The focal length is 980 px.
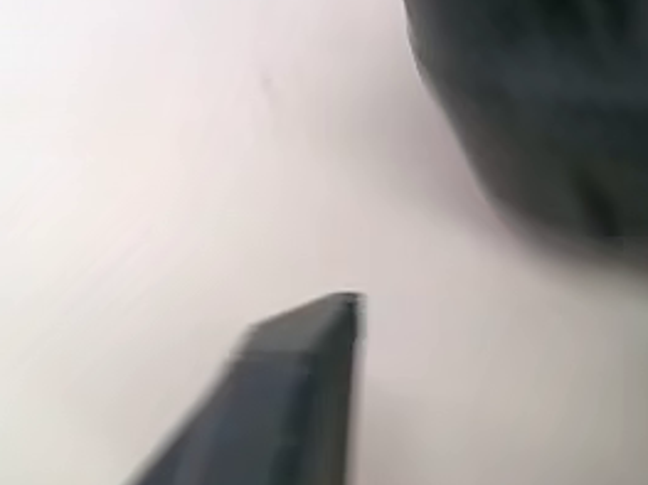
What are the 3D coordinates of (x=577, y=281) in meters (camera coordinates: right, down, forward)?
(0.032, 0.005, 0.120)

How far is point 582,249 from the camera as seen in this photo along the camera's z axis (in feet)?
0.403

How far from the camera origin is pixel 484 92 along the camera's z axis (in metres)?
0.109

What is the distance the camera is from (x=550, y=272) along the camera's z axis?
0.122 metres

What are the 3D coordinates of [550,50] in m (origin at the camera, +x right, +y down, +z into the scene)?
(0.024, -0.021, 0.103)

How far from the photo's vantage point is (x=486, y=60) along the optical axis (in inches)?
4.26

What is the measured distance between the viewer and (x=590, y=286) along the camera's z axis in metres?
0.119

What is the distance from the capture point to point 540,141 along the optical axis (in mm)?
106

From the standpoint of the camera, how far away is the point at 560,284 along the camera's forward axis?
12.1 centimetres

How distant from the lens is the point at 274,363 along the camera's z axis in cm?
8.1

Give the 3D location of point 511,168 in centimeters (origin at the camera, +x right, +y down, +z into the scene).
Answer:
(2.2, -0.9, 11.3)

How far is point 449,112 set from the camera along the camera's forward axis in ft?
0.399
